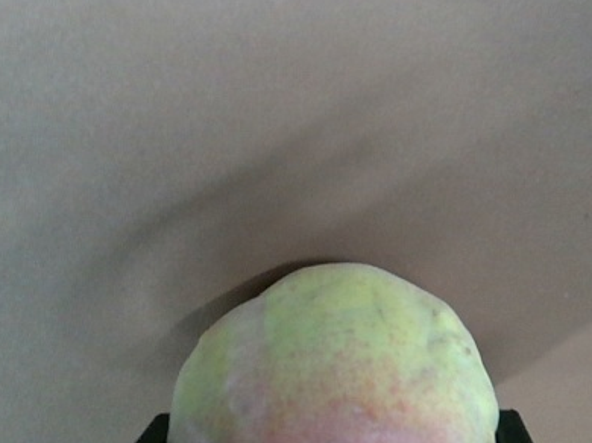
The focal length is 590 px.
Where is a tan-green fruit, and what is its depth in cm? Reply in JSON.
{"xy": [331, 440], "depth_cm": 11.7}
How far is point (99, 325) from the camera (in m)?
0.155
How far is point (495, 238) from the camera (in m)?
0.163
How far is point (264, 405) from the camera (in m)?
0.120
